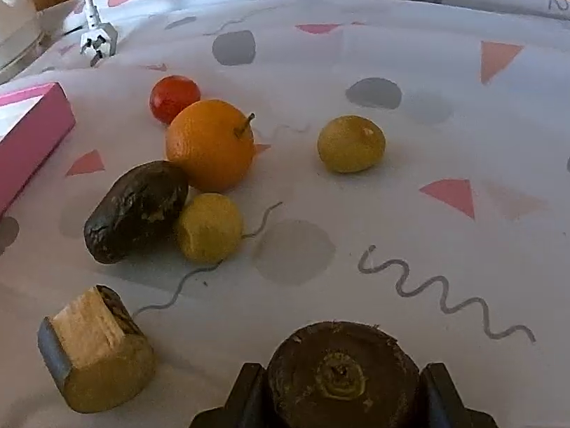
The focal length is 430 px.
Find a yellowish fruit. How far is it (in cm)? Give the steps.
Location: (209, 227)
Edges: (184, 255), (234, 204)
Size in the image = √((234 − 184)² + (255 − 204)²) = 71 px
Actual size ≈ 2.5 cm
Depth = focal length × actual size / size in the image = 430 × 2.5 / 71 = 15.1 cm
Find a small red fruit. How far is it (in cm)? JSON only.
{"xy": [174, 91], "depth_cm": 20.5}
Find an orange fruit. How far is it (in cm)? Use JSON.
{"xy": [209, 138], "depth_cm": 16.3}
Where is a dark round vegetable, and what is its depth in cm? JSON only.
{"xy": [345, 398], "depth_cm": 9.9}
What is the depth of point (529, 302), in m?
0.140
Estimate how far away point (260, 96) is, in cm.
22.8
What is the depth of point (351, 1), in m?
0.306
